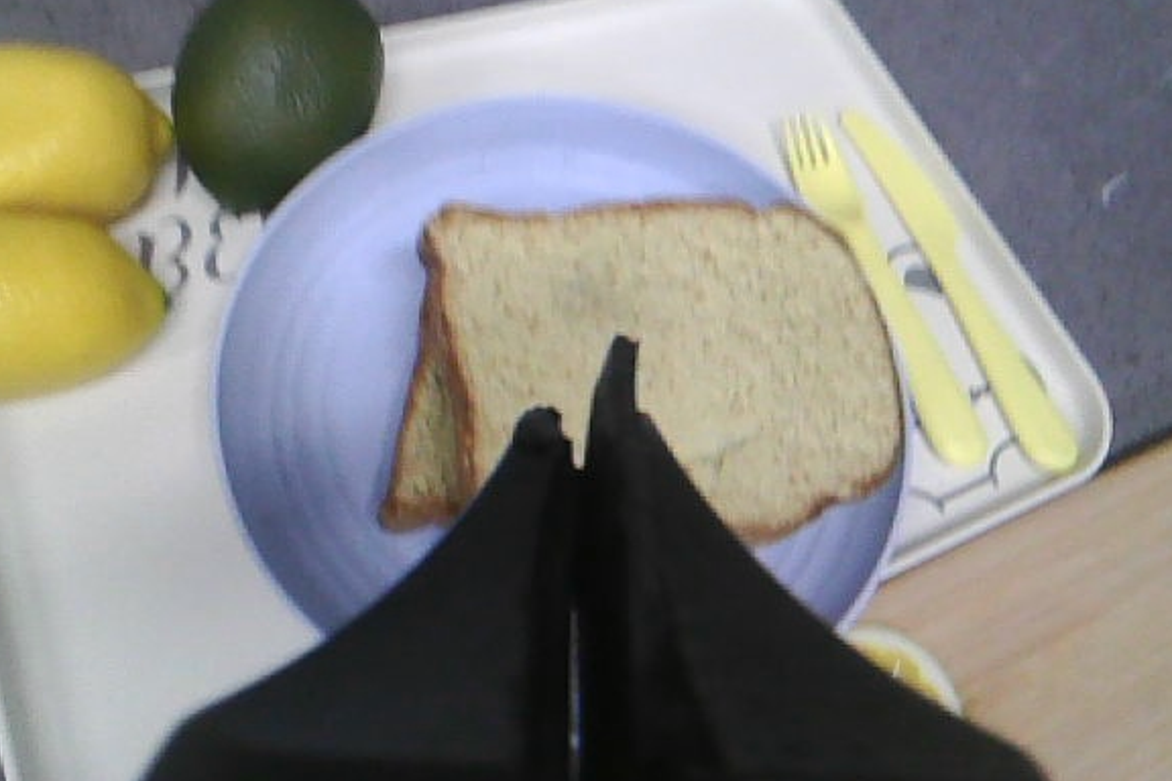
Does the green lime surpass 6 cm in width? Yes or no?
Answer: Yes
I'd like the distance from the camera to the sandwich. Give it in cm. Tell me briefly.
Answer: 29.2 cm from the camera.
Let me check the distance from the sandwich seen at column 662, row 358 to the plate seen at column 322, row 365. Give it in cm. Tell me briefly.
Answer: About 11.9 cm.
